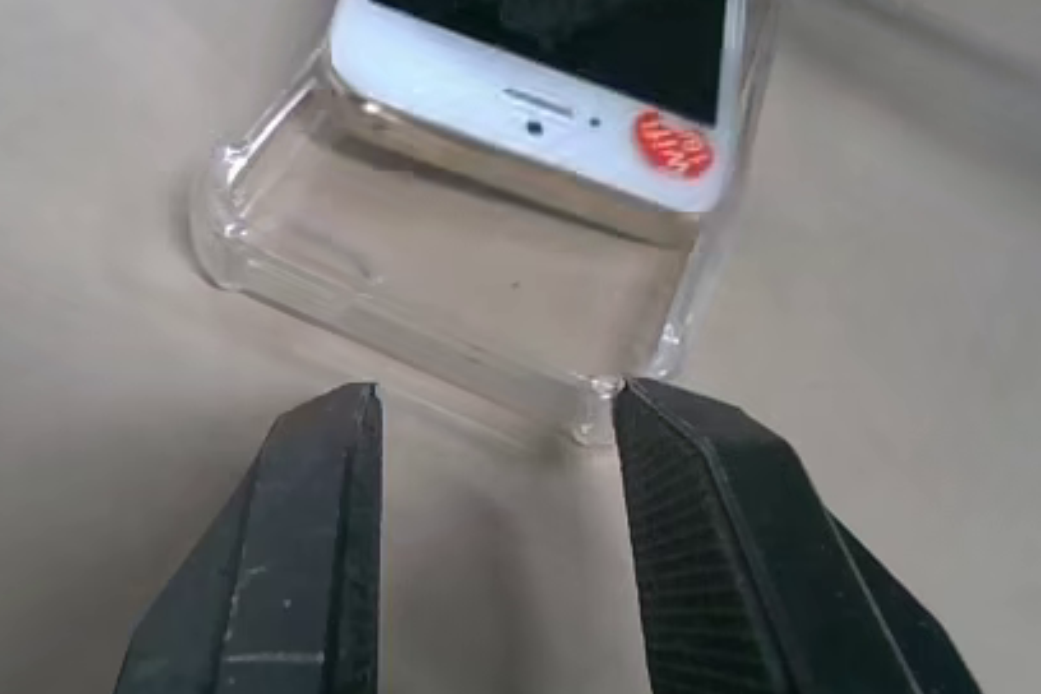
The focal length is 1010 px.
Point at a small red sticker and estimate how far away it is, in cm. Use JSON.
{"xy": [672, 146], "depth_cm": 12.4}
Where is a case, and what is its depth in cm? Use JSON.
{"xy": [348, 215], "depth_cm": 12.3}
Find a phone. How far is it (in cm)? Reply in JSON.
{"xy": [626, 108], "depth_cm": 12.5}
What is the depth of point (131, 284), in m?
0.112
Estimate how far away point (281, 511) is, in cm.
8.4
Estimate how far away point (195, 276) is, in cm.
11.5
